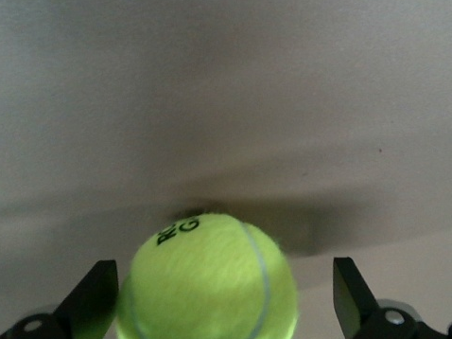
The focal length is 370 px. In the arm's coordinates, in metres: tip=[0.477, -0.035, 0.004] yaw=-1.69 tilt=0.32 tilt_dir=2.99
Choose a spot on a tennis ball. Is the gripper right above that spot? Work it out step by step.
Tennis ball: pixel (208, 290)
Going straight down, the gripper lands at: (226, 253)
Offset right in the picture ≈ -0.003 m
Offset up in the picture ≈ 0.025 m (as if seen from straight overhead; perspective puts the point's pixel below the landing spot)
Picture right, in the arm's axes = (cos(yaw), sin(yaw)) = (cos(-1.69), sin(-1.69)) = (-0.119, -0.993)
Picture up, in the arm's axes = (-sin(yaw), cos(yaw)) = (0.993, -0.119)
Move = offset right × picture right + offset up × picture up = -0.003 × (-0.119, -0.993) + 0.025 × (0.993, -0.119) = (0.025, 0.000) m
Target = tip + move = (0.477, -0.035) + (0.025, 0.000) = (0.502, -0.035) m
Length of the move = √(0.025² + 0.000²) = 0.025 m
Lined up (within 0.02 m)? 0.025 ≥ 0.02, so no
